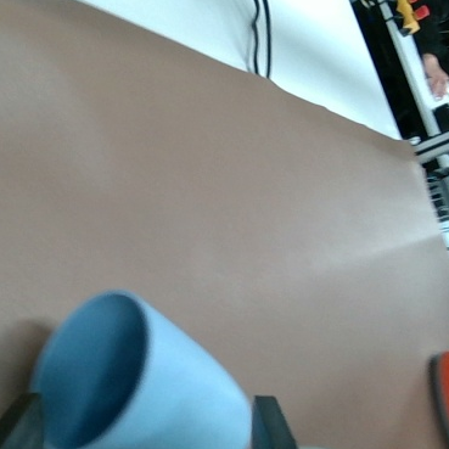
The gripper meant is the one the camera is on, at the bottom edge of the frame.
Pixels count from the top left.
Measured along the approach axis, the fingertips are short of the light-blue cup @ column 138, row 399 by 0.5 inches.
